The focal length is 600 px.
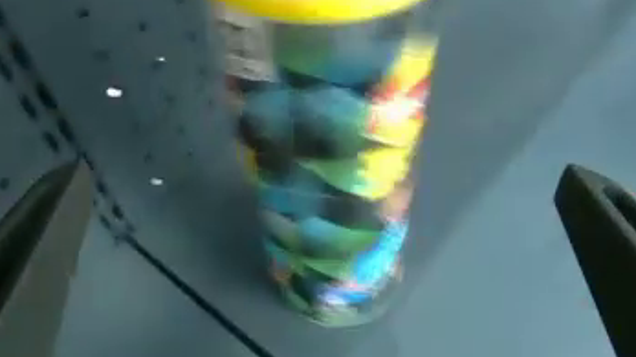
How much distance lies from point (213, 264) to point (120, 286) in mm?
53

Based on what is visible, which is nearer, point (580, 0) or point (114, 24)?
point (114, 24)

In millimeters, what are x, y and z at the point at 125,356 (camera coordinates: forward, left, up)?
(307, 100, -93)

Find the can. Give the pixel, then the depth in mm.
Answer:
(328,108), 182 mm

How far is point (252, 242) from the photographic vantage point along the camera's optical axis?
0.34 m

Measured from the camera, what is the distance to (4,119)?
25.4 cm

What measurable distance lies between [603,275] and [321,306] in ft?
0.64

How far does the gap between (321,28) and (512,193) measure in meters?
0.23

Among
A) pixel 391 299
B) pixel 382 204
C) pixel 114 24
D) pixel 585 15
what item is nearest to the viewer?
pixel 382 204

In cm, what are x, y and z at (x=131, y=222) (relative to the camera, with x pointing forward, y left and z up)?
(34.9, 10.9, -2.6)

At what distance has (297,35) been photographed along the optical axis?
0.16 metres

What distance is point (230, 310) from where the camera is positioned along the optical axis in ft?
1.04

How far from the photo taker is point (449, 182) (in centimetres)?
35.8

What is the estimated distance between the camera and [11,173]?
27.0 cm

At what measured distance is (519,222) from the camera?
1.107 feet

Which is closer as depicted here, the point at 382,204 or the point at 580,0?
the point at 382,204

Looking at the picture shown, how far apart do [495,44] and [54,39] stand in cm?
28.8

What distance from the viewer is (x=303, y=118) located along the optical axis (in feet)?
0.61
